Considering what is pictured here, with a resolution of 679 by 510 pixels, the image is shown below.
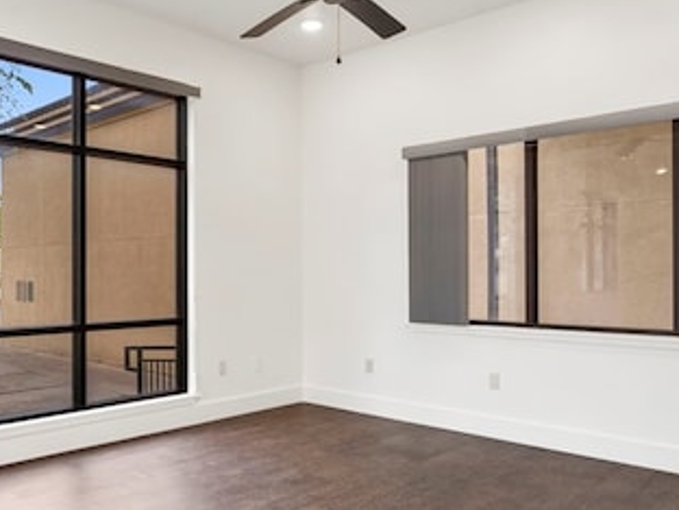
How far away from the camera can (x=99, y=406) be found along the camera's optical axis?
4.60m

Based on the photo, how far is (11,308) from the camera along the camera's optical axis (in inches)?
165

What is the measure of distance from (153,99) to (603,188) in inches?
140

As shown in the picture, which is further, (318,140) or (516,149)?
(318,140)

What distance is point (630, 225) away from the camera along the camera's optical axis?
15.7 feet

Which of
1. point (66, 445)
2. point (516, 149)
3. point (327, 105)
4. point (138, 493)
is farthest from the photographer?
point (327, 105)

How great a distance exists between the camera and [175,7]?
15.9ft

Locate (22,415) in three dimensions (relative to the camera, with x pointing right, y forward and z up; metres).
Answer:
(-2.23, 4.17, -1.12)

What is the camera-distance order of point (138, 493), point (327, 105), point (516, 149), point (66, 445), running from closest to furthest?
point (138, 493) < point (66, 445) < point (516, 149) < point (327, 105)

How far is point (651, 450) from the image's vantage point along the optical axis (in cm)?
446

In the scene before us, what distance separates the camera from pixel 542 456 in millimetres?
4661

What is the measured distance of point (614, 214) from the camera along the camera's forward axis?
4.83 meters

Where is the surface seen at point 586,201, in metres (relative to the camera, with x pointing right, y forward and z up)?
(1.76, 4.96, 0.38)

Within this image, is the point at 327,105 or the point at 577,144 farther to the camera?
the point at 327,105

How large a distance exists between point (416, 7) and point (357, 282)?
93.2 inches

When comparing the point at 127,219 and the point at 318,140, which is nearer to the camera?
the point at 127,219

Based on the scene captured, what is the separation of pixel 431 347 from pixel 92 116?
3329mm

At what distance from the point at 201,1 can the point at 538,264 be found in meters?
3.24

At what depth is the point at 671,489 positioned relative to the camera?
4058 millimetres

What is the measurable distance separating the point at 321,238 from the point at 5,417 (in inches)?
129

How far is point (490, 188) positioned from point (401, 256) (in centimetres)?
93

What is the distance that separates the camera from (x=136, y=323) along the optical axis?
16.4ft

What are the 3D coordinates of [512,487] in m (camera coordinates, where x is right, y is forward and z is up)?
(1.02, 3.99, -1.41)
